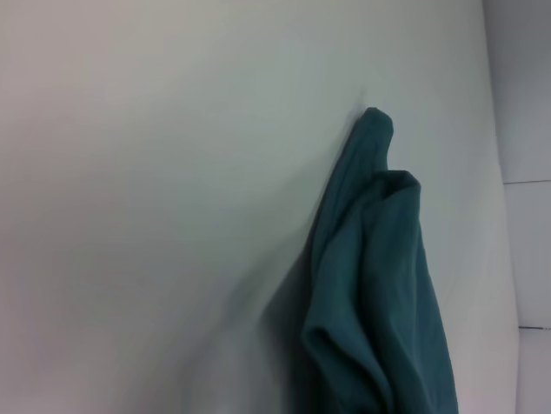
deeper of the spot at <79, 341> and the spot at <527, 84>: The spot at <527, 84>.
dist the spot at <136, 24> to the spot at <341, 95>: 15.1 cm.
estimated 3D distance, the spot at <527, 84> to the spot at <145, 58>: 82.8 cm.
Distance (the spot at <79, 341>, the spot at <272, 82>): 12.3 cm.
the spot at <272, 82> distance from viewpoint: 20.3 cm.
distance from camera to the spot at <341, 95>: 27.1 cm.
the spot at <145, 58> z distance from camera: 13.9 cm.
camera-to-spot at <136, 24> distance: 13.7 cm.
